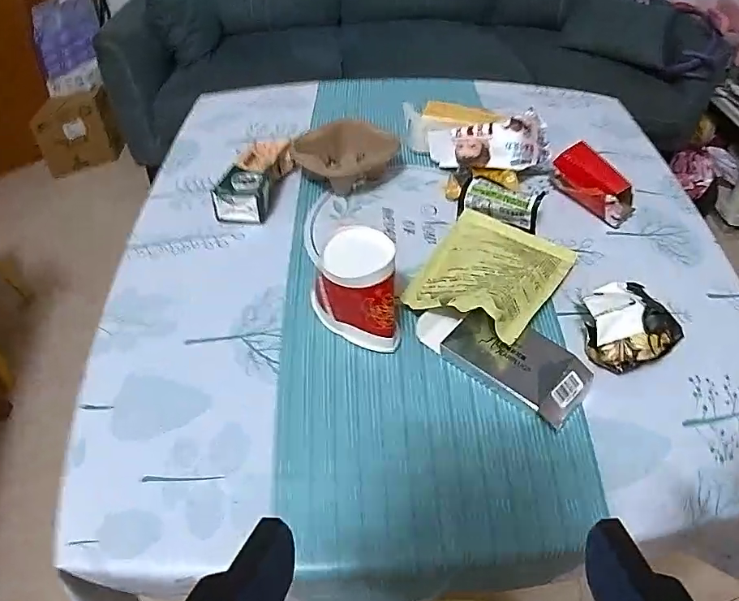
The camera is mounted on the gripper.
Give me the depth of the surface at (381, 446). I need it in centimeters. Digits only.
33
Depth reading at the surface at (676, 161), in centimeters? Digits only.
149
Need the closer of the surface at (728, 253) and the surface at (187, 463) to the camera.
surface at (187, 463)
